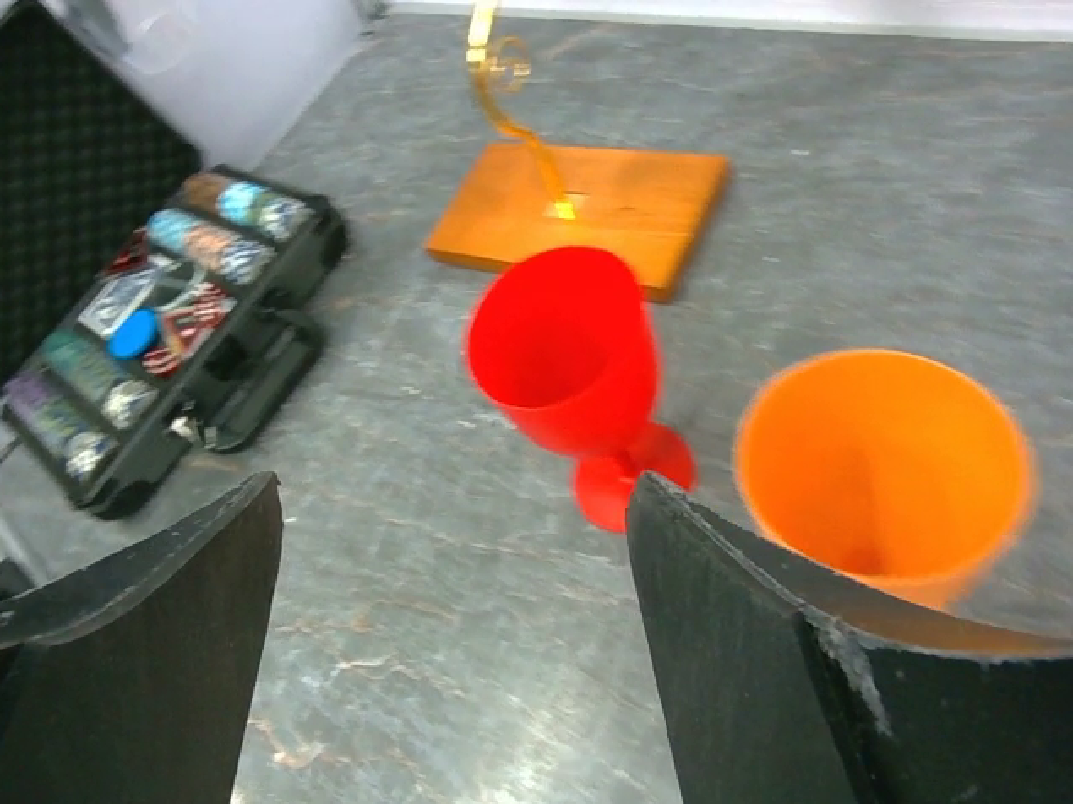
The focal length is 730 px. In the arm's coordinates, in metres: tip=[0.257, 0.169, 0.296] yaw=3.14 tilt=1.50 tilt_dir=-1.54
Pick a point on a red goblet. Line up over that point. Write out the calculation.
Red goblet: pixel (561, 353)
Where the gripper would land: (683, 731)
Error right in the image: about -0.014 m
Error up in the image: about 0.159 m
Image right, in the arm's axes = (cos(yaw), sin(yaw)) = (cos(3.14), sin(3.14)) = (-1.000, 0.002)
Image up, in the arm's axes = (-sin(yaw), cos(yaw)) = (-0.002, -1.000)
Move = error right * image right + error up * image up = -0.014 * (-1.000, 0.002) + 0.159 * (-0.002, -1.000) = (0.014, -0.159) m
Goal = tip + move = (0.257, 0.169) + (0.014, -0.159) = (0.271, 0.010) m
Distance to move = sqrt(0.014^2 + (-0.159)^2) = 0.160 m
Lined up already (within 0.02 m)? 0.160 >= 0.02, so no
